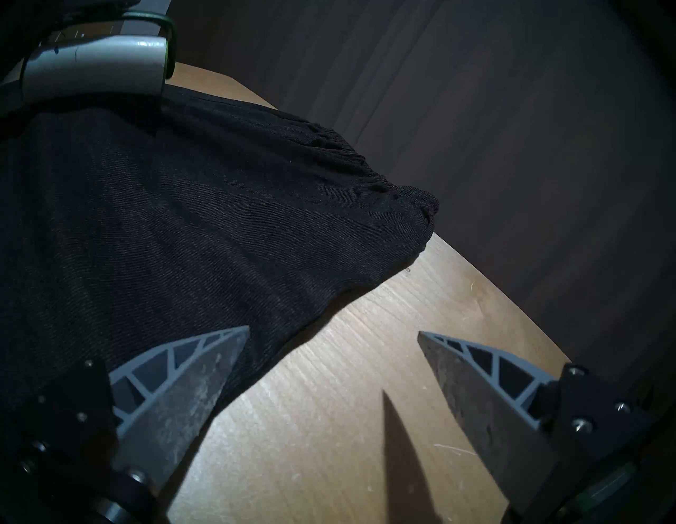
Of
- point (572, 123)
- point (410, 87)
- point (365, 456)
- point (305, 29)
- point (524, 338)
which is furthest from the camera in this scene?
point (305, 29)

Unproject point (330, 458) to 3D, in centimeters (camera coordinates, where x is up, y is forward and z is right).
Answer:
(-8.5, 10.1, -0.2)

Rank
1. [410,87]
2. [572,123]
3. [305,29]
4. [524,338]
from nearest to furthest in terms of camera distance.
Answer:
[524,338] < [572,123] < [410,87] < [305,29]

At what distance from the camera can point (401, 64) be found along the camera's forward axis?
97.6 cm

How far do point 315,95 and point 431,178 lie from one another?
29.63 inches

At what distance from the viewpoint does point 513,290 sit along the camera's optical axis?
90.3cm

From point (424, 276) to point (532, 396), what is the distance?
0.746 ft

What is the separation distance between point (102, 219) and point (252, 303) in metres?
0.095

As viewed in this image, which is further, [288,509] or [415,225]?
[415,225]

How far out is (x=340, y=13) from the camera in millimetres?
1079

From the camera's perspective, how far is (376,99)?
1.071 m

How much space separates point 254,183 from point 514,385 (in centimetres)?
23.3

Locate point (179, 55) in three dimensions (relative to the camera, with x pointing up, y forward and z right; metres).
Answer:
(1.644, 1.713, -1.239)

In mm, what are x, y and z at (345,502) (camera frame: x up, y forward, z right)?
(-98, 89, 5)

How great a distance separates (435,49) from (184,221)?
3.961ft

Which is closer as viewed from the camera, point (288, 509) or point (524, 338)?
point (288, 509)

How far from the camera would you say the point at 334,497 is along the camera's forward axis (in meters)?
0.089

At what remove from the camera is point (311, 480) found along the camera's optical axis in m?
0.091

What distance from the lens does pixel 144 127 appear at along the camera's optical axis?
194 mm

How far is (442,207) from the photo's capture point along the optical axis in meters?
1.015

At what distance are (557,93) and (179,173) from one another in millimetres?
1134

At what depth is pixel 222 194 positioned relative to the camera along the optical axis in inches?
7.51

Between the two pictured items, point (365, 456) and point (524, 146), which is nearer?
point (365, 456)
